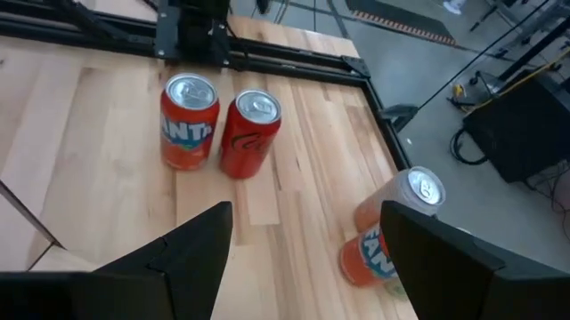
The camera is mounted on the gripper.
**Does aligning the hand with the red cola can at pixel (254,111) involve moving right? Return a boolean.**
false

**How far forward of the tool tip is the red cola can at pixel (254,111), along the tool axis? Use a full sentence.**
In the pointing direction, the distance still to close between the jaws and the red cola can at pixel (254,111) is 23.3 centimetres.

